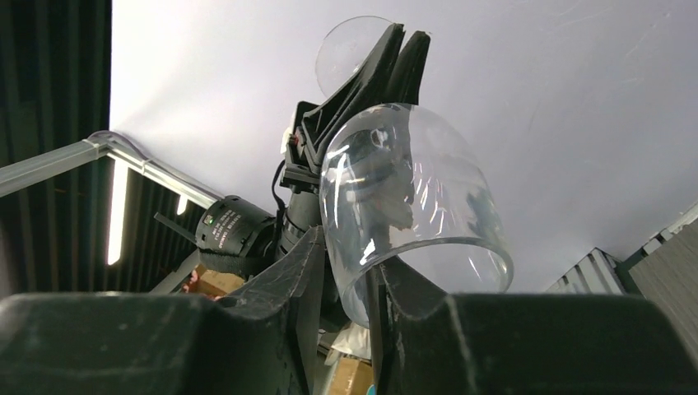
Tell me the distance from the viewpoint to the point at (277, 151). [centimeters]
It's about 65.6cm away.
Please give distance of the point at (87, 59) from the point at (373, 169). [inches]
Best guess: 89.6in.
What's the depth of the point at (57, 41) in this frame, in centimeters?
163.3cm or so.
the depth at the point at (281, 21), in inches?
It's 21.5in away.
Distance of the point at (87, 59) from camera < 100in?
yes
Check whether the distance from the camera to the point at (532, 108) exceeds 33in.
no
